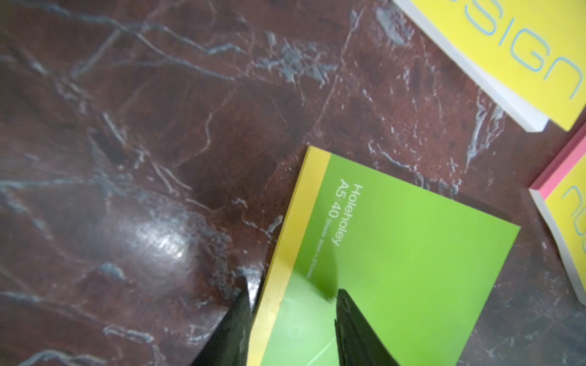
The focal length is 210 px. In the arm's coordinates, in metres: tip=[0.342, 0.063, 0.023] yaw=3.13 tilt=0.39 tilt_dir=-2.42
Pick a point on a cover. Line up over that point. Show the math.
Cover: pixel (412, 253)
Going straight down, the gripper lands at: (288, 289)
Offset right in the picture ≈ 0.072 m
Offset up in the picture ≈ 0.008 m
Picture right, in the arm's axes = (cos(yaw), sin(yaw)) = (cos(3.13), sin(3.13)) = (-1.000, 0.012)
Picture up, in the arm's axes = (-sin(yaw), cos(yaw)) = (-0.012, -1.000)
Move = offset right × picture right + offset up × picture up = 0.072 × (-1.000, 0.012) + 0.008 × (-0.012, -1.000) = (-0.072, -0.007) m
Target = tip + move = (0.342, 0.063) + (-0.072, -0.007) = (0.270, 0.056) m
Length of the move = √((-0.072)² + (-0.007)²) = 0.072 m
Lined up to begin with (within 0.02 m)? 0.072 ≥ 0.02, so no
